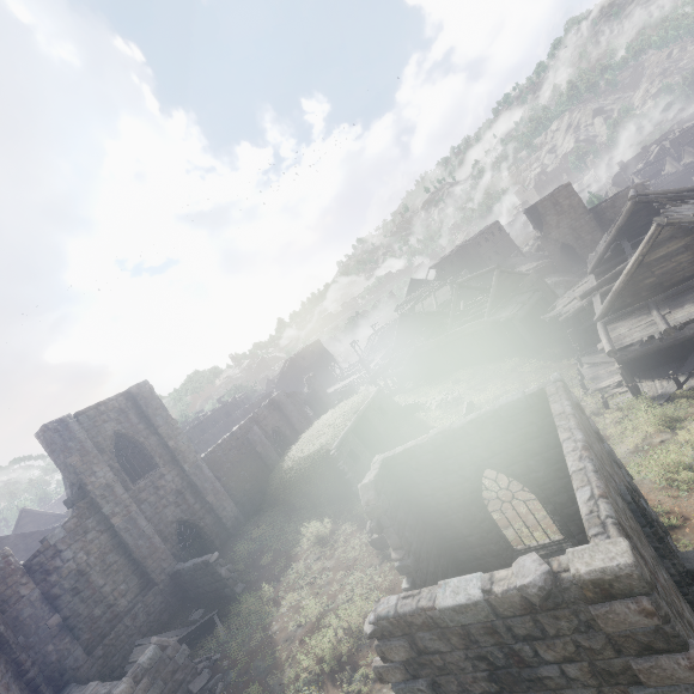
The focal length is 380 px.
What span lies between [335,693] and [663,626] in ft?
35.5

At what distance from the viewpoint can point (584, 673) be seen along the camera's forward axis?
5.29 meters

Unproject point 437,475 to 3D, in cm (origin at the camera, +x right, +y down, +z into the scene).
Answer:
(269, 384, 1158)

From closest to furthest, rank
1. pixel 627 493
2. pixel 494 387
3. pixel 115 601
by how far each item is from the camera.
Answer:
1. pixel 627 493
2. pixel 115 601
3. pixel 494 387

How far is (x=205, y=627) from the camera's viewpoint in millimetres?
16702

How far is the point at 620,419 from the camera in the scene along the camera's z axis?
17.3m

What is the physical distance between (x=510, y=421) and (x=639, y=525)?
12.3 ft

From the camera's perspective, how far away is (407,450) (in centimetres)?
1167

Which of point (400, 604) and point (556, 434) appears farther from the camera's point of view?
point (556, 434)

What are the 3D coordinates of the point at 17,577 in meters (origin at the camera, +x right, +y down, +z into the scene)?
(-13.17, 9.21, 15.49)

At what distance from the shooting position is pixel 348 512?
20.4 metres

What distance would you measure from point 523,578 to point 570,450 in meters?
2.74

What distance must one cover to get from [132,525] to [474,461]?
17.5m

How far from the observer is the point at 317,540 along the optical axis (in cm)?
1915

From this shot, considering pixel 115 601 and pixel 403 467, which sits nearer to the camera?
pixel 403 467

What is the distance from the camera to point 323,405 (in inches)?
1444

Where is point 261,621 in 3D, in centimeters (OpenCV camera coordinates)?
(-346, 1110, 1582)

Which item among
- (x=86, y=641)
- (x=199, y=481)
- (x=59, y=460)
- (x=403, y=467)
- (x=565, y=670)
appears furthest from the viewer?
(x=199, y=481)

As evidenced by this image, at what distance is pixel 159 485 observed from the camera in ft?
71.0

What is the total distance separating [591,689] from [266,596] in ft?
46.8

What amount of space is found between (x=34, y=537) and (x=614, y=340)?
4317 centimetres

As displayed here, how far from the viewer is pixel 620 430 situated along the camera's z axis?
658 inches

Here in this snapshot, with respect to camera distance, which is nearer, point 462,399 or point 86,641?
point 86,641
